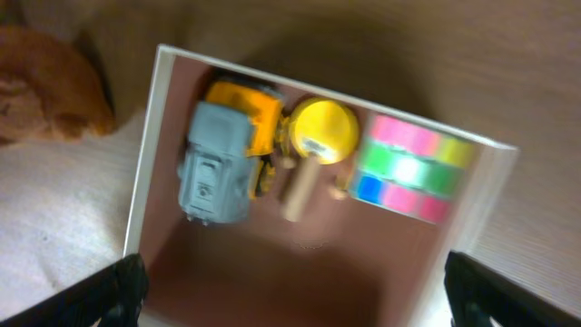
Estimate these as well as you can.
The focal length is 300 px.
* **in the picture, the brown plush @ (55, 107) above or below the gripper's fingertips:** above
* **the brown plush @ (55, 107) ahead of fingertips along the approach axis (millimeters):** 154
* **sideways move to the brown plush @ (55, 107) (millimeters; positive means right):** -184
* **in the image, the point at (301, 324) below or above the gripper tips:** below
